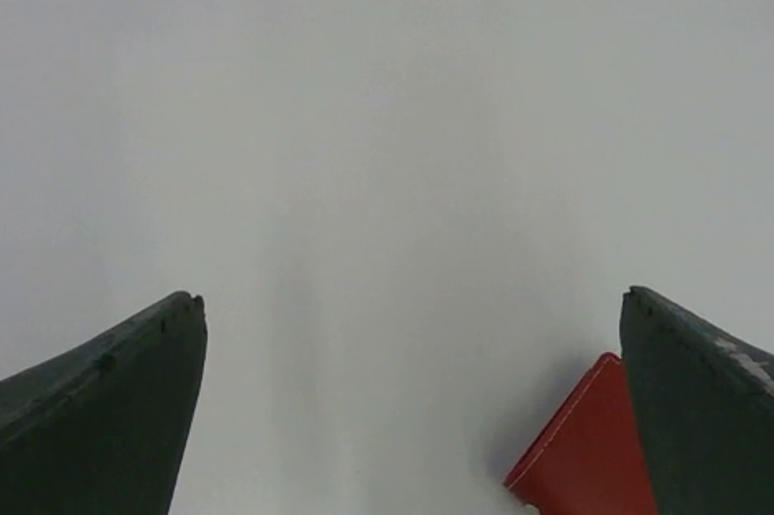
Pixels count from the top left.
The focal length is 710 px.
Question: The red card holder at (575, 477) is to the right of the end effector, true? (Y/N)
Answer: Y

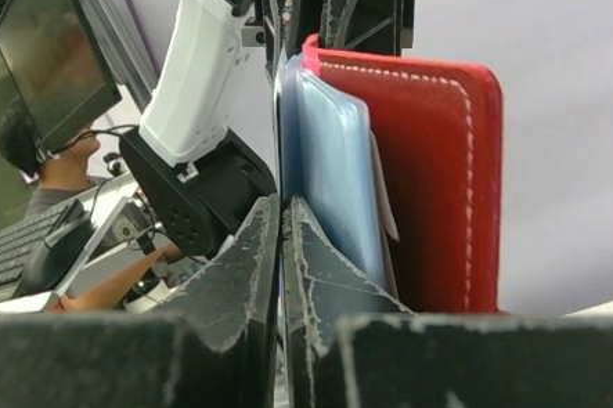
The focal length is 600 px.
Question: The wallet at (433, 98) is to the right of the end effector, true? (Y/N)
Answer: Y

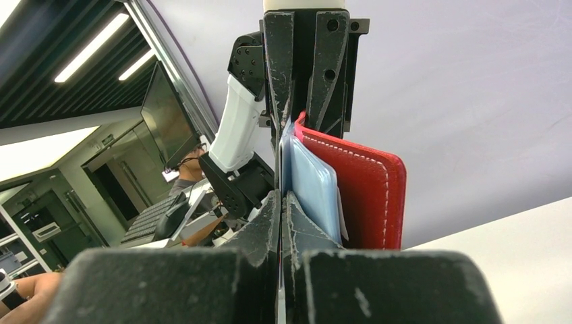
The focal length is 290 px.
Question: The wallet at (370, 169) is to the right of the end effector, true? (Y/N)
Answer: Y

